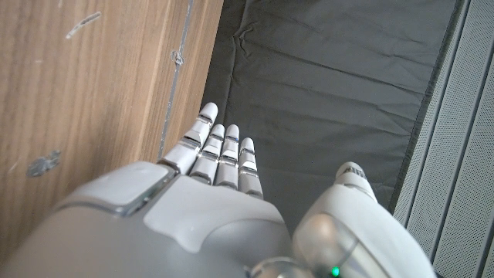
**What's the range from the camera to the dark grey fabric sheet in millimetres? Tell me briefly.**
Close to 633 millimetres.

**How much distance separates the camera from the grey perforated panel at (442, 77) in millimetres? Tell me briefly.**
Estimated at 681 millimetres.

